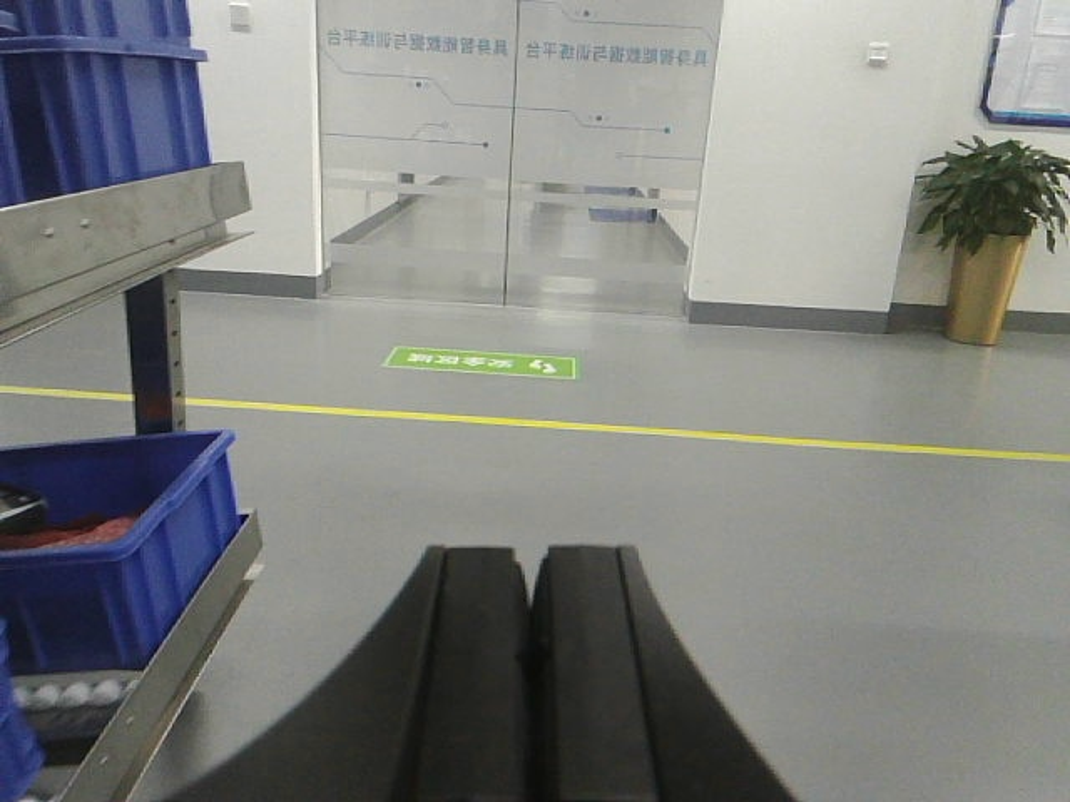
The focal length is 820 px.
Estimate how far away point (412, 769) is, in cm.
8.2
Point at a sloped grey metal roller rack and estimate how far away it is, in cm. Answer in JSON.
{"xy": [84, 249], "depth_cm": 77.7}
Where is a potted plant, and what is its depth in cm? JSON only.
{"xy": [1000, 191], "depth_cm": 363.6}
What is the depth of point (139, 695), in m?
0.931
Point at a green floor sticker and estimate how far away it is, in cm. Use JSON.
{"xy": [492, 363], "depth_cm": 329.1}
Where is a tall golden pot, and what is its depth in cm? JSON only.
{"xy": [987, 274], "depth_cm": 382.2}
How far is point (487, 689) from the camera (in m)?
0.095
